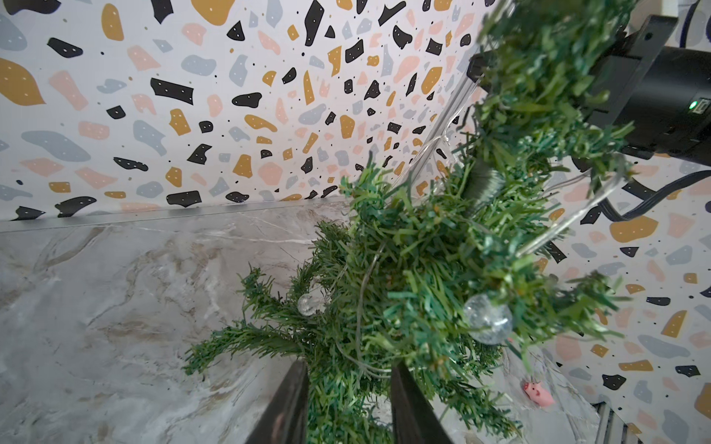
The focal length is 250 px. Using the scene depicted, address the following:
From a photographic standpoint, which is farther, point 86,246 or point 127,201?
point 127,201

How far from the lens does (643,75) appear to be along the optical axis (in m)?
0.142

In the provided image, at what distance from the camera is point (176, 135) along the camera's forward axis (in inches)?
16.12

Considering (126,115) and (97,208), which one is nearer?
(126,115)

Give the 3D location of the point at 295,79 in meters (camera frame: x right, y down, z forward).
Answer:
(-0.102, -0.259, 0.455)

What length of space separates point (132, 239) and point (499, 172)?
0.509 m

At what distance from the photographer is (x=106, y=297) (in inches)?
13.24

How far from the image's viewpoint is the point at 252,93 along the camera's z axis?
430mm

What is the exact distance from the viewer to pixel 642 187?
503 millimetres

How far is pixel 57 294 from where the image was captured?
0.319 m

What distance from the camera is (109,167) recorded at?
38.7 centimetres

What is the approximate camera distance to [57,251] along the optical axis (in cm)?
34.9

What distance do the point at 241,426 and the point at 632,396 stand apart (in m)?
0.806

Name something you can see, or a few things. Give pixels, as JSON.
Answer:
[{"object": "string light", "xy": [359, 307]}]

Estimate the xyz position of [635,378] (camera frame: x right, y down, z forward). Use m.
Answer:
(0.623, 0.301, 0.544)

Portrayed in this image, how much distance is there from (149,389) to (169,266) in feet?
0.550

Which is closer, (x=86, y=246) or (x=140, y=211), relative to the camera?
(x=86, y=246)

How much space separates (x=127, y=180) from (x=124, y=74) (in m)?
0.160
